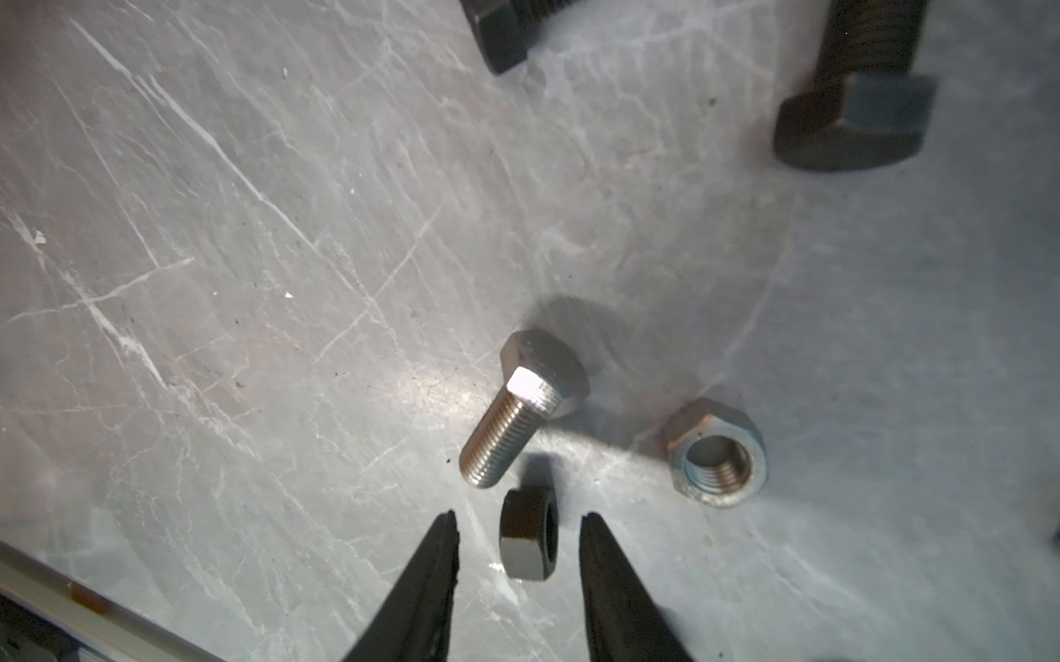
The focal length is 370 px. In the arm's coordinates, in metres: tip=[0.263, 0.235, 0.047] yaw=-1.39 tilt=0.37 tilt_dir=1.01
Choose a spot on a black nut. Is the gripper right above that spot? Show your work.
Black nut: at (528, 511)
Where the gripper would land: (542, 456)
Offset right in the image ≈ -0.002 m
Offset up in the image ≈ -0.009 m
Image right, in the arm's axes = (cos(yaw), sin(yaw)) = (cos(-1.39), sin(-1.39)) = (0.180, -0.984)
Image up, in the arm's axes = (-sin(yaw), cos(yaw)) = (0.984, 0.180)
Move = offset right × image right + offset up × image up = -0.002 × (0.180, -0.984) + (-0.009) × (0.984, 0.180) = (-0.009, 0.000) m
Target = tip + move = (0.263, 0.235) + (-0.009, 0.000) = (0.254, 0.235) m
Distance to move = √((-0.009)² + 0.000²) = 0.009 m
Lined up (within 0.02 m)? 0.009 < 0.02, so yes
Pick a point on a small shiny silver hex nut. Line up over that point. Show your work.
Small shiny silver hex nut: at (715, 451)
Where the gripper would land: (542, 456)
Offset right in the image ≈ 0.051 m
Offset up in the image ≈ 0.012 m
Image right, in the arm's axes = (cos(yaw), sin(yaw)) = (cos(-1.39), sin(-1.39)) = (0.180, -0.984)
Image up, in the arm's axes = (-sin(yaw), cos(yaw)) = (0.984, 0.180)
Move = offset right × image right + offset up × image up = 0.051 × (0.180, -0.984) + 0.012 × (0.984, 0.180) = (0.021, -0.048) m
Target = tip + move = (0.263, 0.235) + (0.021, -0.048) = (0.284, 0.187) m
Distance to move = √(0.021² + (-0.048)²) = 0.052 m
Lined up already (within 0.02 m)? 0.052 ≥ 0.02, so no
